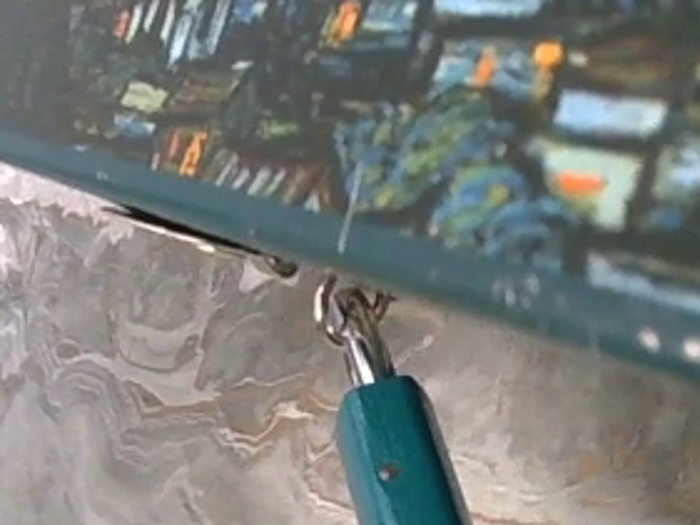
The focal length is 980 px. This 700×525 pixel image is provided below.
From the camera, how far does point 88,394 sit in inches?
10.20

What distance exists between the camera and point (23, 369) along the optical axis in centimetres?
29.9

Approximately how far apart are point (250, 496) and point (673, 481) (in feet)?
0.313

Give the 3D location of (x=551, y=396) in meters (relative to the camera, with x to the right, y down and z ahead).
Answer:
(0.029, 0.019, 0.138)

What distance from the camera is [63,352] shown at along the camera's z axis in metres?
0.280

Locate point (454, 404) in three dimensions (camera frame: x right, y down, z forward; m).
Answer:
(0.017, 0.023, 0.153)

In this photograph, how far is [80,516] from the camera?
243mm

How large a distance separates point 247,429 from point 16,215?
0.574 feet

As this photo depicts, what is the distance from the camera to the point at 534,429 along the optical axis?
0.454 feet

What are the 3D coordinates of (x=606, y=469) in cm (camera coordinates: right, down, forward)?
(3.4, 2.8, 12.6)

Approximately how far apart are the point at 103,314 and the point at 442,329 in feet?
0.433

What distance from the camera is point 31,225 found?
0.327 metres

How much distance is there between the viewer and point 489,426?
0.146 metres

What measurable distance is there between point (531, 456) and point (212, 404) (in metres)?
0.091

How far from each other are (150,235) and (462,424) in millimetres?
130

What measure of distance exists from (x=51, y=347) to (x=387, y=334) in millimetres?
146

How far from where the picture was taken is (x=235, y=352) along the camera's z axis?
21.0 centimetres

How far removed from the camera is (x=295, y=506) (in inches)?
6.99
